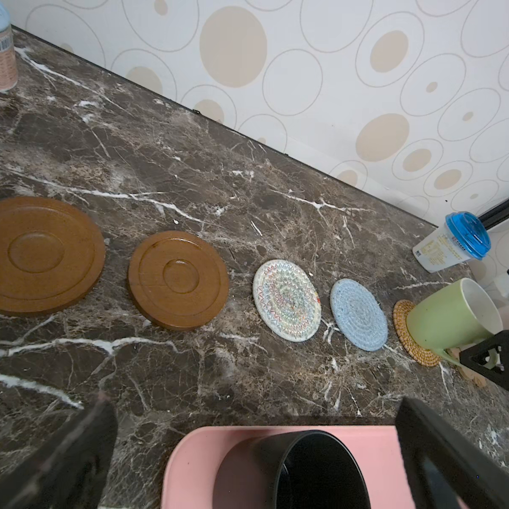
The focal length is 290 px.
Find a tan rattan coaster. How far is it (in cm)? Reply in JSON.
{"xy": [406, 339], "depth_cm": 45.6}
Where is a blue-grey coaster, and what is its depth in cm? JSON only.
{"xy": [359, 314], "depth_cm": 42.7}
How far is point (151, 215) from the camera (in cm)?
33.9
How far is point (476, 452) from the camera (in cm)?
7.1
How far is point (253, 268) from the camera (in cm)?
37.7
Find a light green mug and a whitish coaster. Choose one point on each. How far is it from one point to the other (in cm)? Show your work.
Light green mug: pixel (448, 314), depth: about 40.7 cm
Whitish coaster: pixel (286, 300), depth: about 37.0 cm
Difference in the image plane: about 23.6 cm
Depth difference = 40.7 - 37.0 = 3.7 cm
Total distance = sqrt(difference in the image plane^2 + depth difference^2) = sqrt(23.6^2 + 3.7^2) = 23.9 cm
